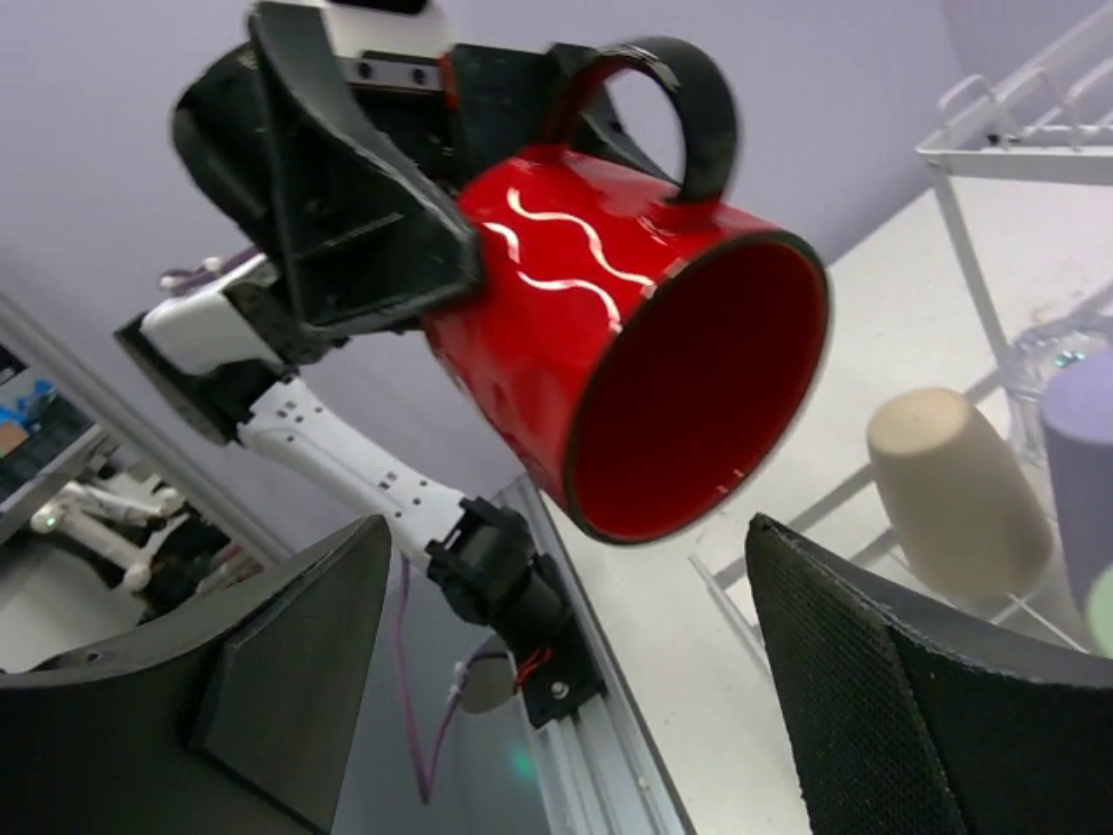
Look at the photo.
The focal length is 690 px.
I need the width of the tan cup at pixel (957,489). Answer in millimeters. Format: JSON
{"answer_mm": 70}
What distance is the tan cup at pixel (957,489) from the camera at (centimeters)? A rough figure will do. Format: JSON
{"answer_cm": 34}
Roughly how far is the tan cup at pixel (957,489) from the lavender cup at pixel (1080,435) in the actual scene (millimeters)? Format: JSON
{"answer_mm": 81}
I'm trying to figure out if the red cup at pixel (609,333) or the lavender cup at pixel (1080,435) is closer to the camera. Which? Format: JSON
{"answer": "red cup"}
